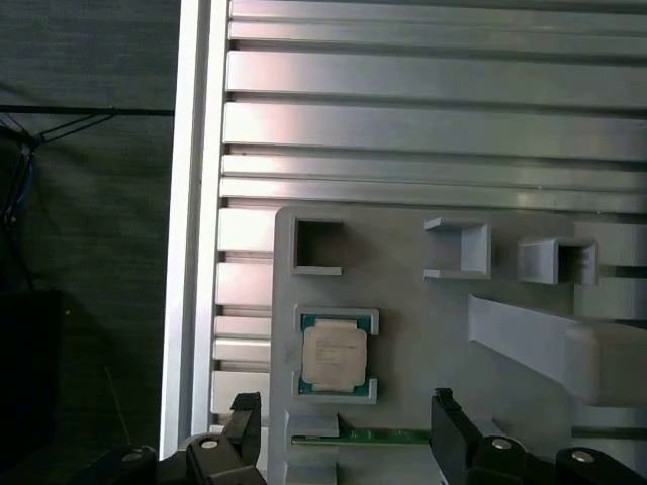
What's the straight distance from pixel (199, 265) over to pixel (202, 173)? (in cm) 6.9
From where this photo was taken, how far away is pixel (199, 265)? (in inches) 11.6
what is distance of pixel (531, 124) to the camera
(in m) 0.298
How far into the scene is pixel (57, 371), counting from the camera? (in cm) 113.0
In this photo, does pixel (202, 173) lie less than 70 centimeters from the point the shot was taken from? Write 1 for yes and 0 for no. 1
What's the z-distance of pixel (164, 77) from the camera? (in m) 1.181
